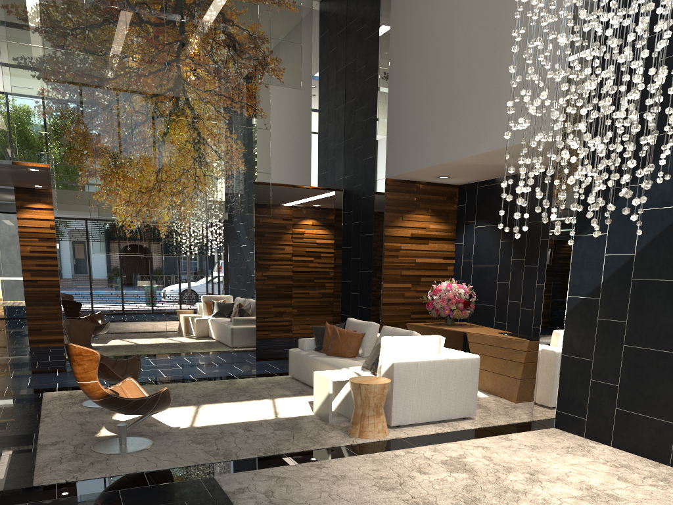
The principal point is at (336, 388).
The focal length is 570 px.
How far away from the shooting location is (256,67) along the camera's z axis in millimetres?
7515

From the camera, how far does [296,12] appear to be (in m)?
7.60

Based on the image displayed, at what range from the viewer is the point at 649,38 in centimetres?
447

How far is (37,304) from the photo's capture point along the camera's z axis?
33.9ft

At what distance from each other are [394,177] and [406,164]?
47cm

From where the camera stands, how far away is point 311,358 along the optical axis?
23.6 feet

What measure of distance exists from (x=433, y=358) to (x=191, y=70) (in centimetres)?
494

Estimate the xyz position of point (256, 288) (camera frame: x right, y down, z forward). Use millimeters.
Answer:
(-1699, -2134, 12054)

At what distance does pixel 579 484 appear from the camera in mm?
4143

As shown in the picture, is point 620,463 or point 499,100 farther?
point 499,100

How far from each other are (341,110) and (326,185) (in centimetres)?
118

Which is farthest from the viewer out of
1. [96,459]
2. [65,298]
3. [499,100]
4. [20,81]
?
[65,298]

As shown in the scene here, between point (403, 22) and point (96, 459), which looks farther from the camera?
point (403, 22)

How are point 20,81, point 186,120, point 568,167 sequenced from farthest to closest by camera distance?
1. point 186,120
2. point 20,81
3. point 568,167

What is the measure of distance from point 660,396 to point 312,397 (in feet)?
11.9

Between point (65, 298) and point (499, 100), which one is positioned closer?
point (499, 100)

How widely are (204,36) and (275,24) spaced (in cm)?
100

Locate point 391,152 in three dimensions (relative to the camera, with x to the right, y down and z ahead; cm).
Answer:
(77, -332, 796)

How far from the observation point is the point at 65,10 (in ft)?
21.3

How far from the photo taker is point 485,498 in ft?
12.7

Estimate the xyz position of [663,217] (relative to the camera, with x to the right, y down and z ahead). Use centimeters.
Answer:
(258, -135, 448)

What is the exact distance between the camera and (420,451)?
15.9 ft

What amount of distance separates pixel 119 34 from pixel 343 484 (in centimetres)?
620
